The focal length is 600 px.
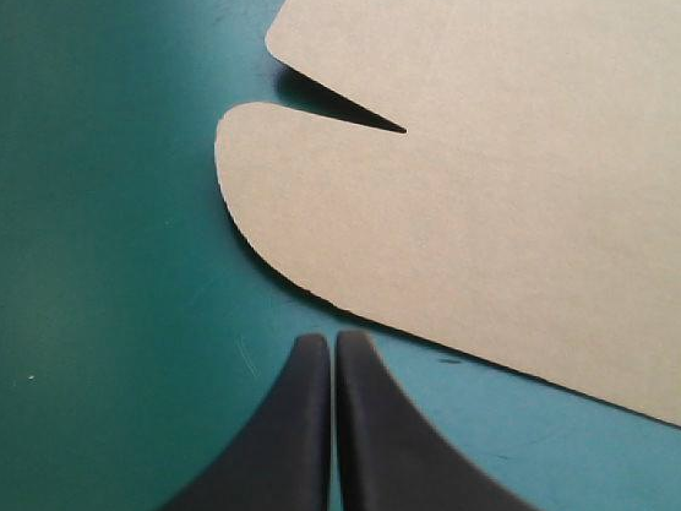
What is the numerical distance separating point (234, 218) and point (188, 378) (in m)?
0.081

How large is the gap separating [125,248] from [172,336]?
0.180ft

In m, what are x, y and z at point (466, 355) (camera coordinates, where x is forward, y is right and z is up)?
(0.268, 0.054, -0.043)

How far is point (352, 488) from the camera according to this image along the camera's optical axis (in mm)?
84

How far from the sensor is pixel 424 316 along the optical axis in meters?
0.276

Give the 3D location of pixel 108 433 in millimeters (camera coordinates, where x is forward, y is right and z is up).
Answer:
(255, -96, -73)

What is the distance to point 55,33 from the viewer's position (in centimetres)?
37.4

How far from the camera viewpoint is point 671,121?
327 millimetres

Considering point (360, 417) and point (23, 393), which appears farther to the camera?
point (23, 393)

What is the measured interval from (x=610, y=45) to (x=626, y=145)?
74 millimetres

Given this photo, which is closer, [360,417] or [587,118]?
[360,417]

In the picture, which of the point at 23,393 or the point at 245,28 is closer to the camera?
the point at 23,393

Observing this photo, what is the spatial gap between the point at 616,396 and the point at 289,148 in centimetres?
19.3

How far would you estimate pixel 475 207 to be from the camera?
0.995ft

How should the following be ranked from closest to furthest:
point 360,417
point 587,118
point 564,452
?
point 360,417 < point 564,452 < point 587,118

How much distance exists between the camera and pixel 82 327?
0.278m

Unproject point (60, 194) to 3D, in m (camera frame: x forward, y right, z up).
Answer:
(0.314, -0.147, 0.032)

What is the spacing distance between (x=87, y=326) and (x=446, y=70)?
23.7 cm

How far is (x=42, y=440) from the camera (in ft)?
0.836

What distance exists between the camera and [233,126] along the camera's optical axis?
1.086ft

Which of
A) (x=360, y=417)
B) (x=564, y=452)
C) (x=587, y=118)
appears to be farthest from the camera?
(x=587, y=118)

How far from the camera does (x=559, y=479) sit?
9.60 inches

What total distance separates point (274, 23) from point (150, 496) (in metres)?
0.274
